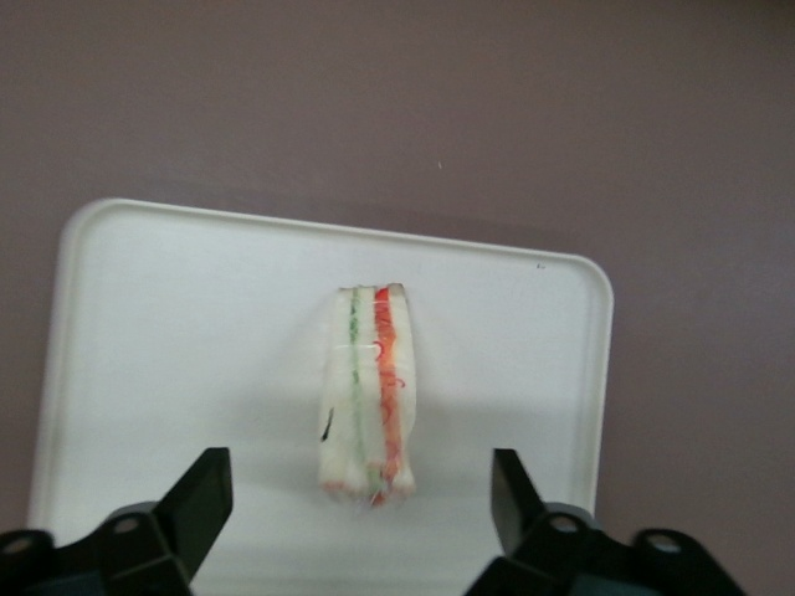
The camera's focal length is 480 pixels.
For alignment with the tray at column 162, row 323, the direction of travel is left.
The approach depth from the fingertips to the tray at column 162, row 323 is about 7 in.
